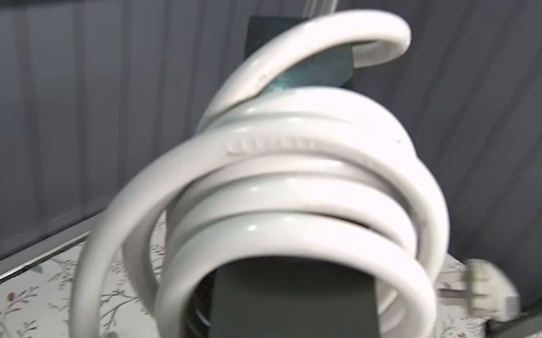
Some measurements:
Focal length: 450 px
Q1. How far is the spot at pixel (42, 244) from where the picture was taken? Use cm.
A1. 55.9 cm

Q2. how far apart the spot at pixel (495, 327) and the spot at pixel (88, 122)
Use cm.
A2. 47.1 cm

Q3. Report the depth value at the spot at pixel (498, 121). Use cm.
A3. 64.8 cm

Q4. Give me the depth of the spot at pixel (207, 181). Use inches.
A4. 3.5 in

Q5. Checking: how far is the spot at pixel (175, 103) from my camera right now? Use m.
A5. 0.643 m

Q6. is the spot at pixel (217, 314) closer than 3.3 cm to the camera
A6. No

